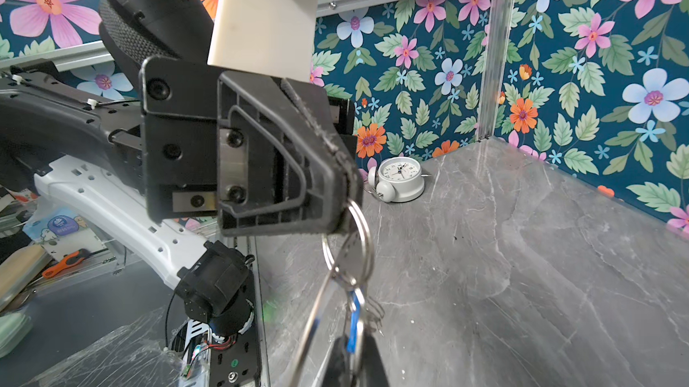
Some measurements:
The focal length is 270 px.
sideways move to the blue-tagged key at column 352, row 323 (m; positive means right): +0.001
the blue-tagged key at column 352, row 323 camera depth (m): 0.081
